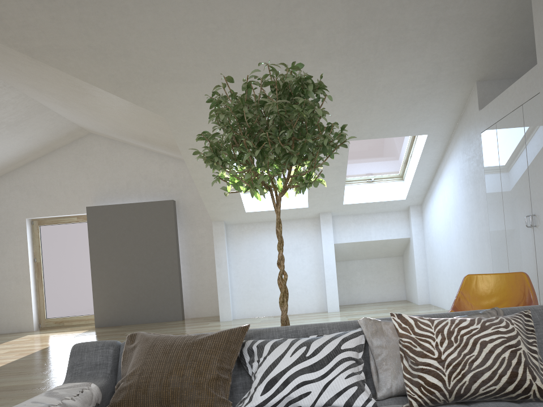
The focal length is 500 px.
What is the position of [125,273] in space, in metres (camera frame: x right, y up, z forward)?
(-2.69, -1.30, 9.42)

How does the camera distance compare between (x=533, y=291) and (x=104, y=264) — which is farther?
(x=104, y=264)

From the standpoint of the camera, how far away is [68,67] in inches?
213

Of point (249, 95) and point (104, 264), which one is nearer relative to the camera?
point (249, 95)

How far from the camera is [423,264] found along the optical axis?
843 cm

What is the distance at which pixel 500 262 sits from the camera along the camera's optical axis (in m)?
5.33

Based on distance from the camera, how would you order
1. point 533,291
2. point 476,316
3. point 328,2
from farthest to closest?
point 328,2
point 533,291
point 476,316

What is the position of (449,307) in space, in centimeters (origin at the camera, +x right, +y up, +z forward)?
(267, -155, 726)

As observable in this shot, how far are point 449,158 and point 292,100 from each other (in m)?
4.98

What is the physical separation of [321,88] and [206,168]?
15.9 ft

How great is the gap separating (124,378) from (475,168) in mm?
5133

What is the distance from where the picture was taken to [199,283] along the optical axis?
9.64 meters

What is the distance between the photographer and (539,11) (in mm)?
3975

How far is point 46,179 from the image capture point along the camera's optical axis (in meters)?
10.0

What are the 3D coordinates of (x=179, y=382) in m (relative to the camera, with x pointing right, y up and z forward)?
(-0.35, -0.69, 1.91)

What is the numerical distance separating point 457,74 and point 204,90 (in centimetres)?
286

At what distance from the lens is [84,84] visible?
573 cm

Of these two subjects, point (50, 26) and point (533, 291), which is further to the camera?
point (50, 26)

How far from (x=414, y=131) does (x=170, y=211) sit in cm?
485

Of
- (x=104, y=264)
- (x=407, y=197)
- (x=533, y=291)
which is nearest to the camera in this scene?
(x=533, y=291)

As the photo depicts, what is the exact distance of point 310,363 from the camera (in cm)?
188

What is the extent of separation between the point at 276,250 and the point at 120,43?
181 inches

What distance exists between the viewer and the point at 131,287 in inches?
370
